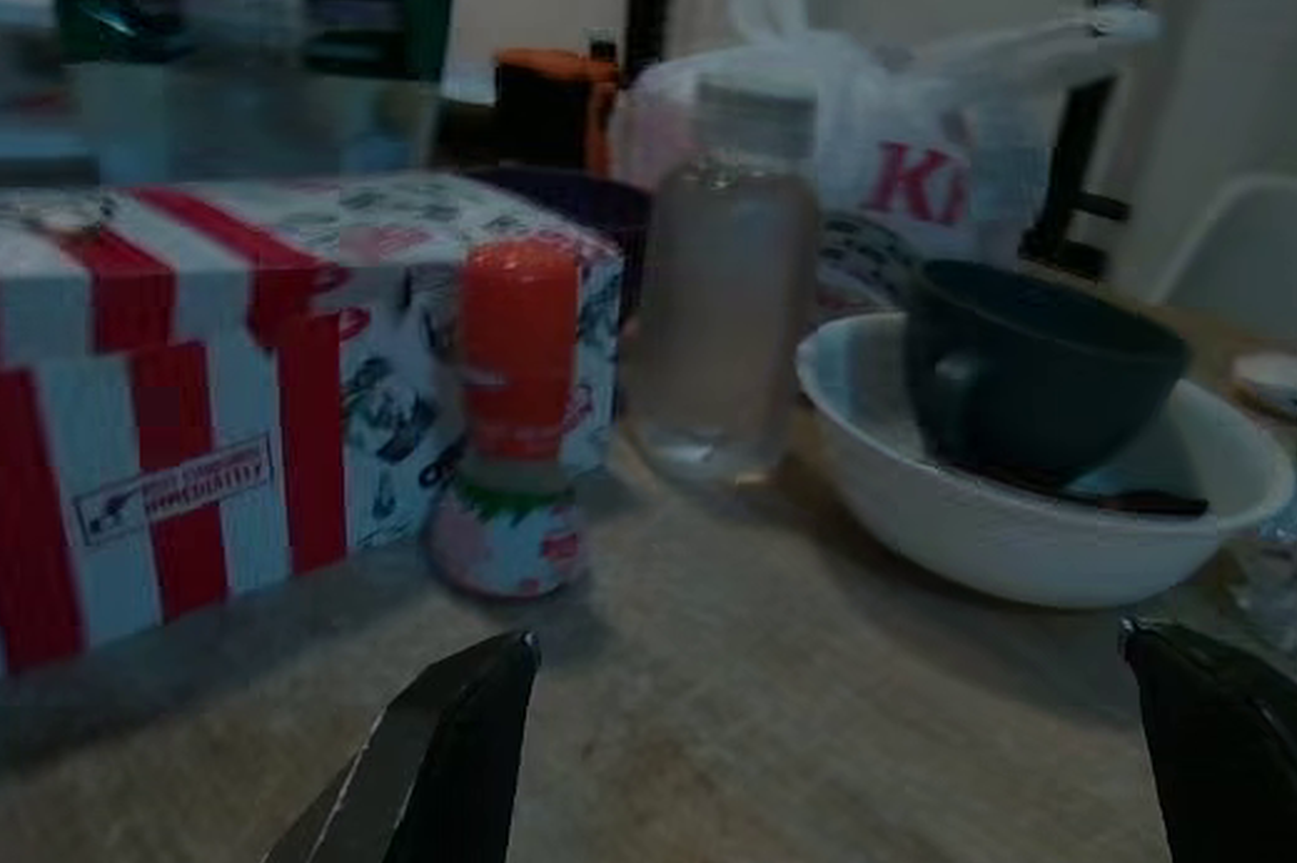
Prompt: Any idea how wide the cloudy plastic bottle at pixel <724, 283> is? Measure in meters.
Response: 0.065 meters

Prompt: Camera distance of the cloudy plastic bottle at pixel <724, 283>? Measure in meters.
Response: 0.372 meters

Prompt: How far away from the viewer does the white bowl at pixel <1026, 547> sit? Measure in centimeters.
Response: 33.1 centimeters

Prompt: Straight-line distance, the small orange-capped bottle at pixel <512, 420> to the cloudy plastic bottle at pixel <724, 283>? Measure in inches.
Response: 4.2 inches

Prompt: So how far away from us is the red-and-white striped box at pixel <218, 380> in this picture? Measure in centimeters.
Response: 28.0 centimeters

